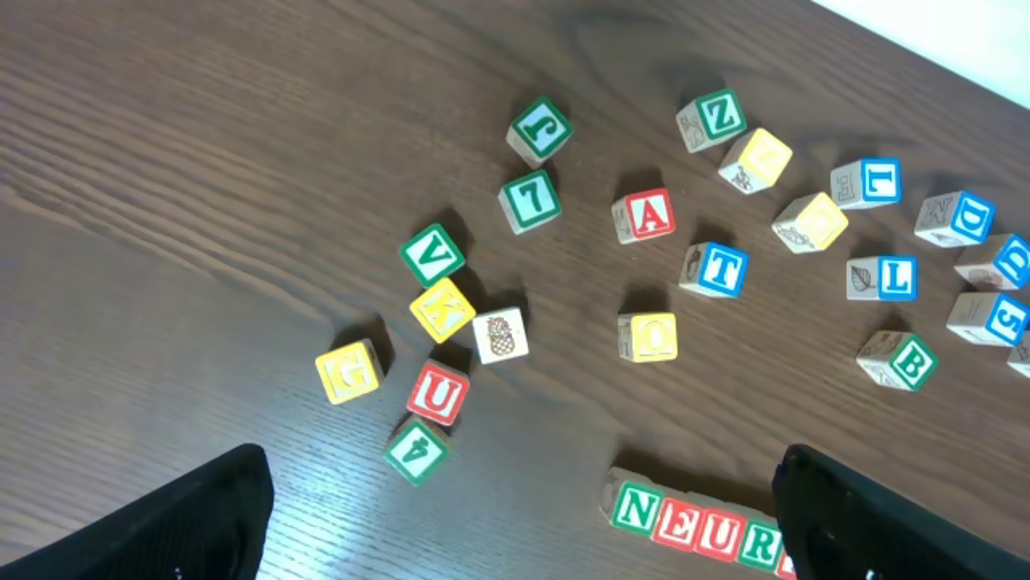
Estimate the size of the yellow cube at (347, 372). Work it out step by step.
Physical size ~ 3.4 cm
Opposite edges: (322, 382), (378, 361)
Size in pixels = sqrt((378 - 322)**2 + (382 - 361)**2) = 60 px
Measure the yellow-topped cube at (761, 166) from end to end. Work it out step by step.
Physical size ~ 3.6 cm
Opposite edges: (734, 146), (777, 178)
Size in pixels = sqrt((777 - 734)**2 + (178 - 146)**2) = 54 px
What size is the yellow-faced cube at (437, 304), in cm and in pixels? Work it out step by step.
Physical size ~ 3.1 cm
Opposite edges: (426, 290), (457, 329)
Size in pixels = sqrt((457 - 426)**2 + (329 - 290)**2) = 50 px
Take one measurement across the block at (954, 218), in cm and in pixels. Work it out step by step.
Physical size ~ 3.8 cm
Opposite edges: (954, 194), (954, 245)
Size in pixels = 245 - 194 = 51 px
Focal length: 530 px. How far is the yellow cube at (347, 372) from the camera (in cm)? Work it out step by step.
Distance from the camera = focal length * physical size / size in pixels = 530 * 3.4 / 60 = 30.0 cm
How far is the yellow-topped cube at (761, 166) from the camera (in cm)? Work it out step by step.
Distance from the camera = focal length * physical size / size in pixels = 530 * 3.6 / 54 = 35.3 cm
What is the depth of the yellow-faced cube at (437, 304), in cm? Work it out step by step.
Distance from the camera = focal length * physical size / size in pixels = 530 * 3.1 / 50 = 32.9 cm
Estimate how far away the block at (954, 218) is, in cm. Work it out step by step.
Distance from the camera = focal length * physical size / size in pixels = 530 * 3.8 / 51 = 39.5 cm
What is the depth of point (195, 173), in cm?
33.2
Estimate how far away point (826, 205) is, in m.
0.355
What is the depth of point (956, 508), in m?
0.397
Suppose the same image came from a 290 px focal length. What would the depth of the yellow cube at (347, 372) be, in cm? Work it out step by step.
Distance from the camera = focal length * physical size / size in pixels = 290 * 3.4 / 60 = 16.4 cm
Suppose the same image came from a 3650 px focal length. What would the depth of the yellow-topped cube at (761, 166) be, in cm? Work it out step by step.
Distance from the camera = focal length * physical size / size in pixels = 3650 * 3.6 / 54 = 243.3 cm
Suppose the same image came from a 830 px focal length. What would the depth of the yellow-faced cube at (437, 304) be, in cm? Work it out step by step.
Distance from the camera = focal length * physical size / size in pixels = 830 * 3.1 / 50 = 51.5 cm
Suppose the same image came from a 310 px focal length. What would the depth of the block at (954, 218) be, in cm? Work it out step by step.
Distance from the camera = focal length * physical size / size in pixels = 310 * 3.8 / 51 = 23.1 cm
